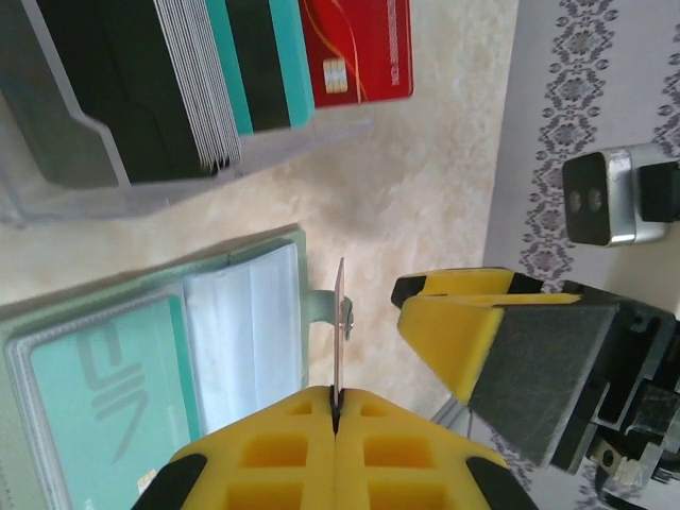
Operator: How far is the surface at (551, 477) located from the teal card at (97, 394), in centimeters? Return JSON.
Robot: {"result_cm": 69.3}
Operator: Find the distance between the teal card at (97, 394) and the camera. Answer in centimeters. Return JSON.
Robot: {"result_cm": 14.7}
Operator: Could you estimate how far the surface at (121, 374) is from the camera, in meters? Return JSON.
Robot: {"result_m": 0.153}
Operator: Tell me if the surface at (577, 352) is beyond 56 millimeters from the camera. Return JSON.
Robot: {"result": true}
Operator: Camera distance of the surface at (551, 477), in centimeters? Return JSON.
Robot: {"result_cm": 62.4}
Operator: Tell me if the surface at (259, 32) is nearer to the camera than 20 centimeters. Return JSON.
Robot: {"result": true}
